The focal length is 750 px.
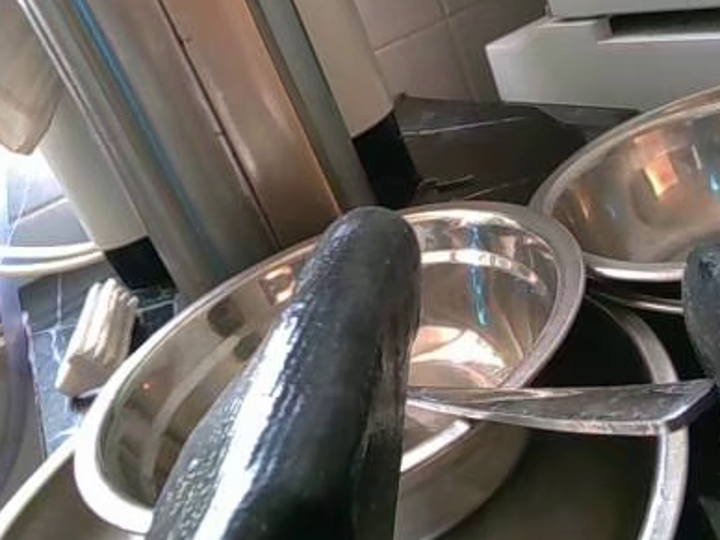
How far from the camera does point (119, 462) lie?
0.207 metres

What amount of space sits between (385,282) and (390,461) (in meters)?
0.019

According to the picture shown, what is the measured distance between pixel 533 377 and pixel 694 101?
0.556 ft

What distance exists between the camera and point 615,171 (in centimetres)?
26.8

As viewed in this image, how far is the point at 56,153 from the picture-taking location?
1.415 feet

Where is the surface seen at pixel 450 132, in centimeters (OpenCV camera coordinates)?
(6.5, -9.9, 52.7)

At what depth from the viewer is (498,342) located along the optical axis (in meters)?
0.220

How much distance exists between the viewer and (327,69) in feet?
1.508

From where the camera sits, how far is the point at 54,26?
0.318m

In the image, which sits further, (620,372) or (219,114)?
(219,114)

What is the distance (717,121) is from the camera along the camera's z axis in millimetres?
257

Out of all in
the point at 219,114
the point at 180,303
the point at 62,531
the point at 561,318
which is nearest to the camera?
the point at 561,318

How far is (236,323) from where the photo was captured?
25.1 cm

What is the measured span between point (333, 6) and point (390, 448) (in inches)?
16.75

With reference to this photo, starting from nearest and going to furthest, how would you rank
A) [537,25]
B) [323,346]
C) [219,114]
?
[323,346] → [219,114] → [537,25]

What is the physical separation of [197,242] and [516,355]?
0.648 ft

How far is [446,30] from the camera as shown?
2.223 ft

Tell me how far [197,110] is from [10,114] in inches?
5.25

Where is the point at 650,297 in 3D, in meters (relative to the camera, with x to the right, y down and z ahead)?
(0.078, 0.007, 0.193)

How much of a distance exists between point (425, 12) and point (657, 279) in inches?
20.96

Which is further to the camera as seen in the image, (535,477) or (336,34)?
(336,34)

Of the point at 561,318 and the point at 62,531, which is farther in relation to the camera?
the point at 62,531

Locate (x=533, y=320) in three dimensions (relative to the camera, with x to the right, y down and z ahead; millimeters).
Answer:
(50, 14, 210)
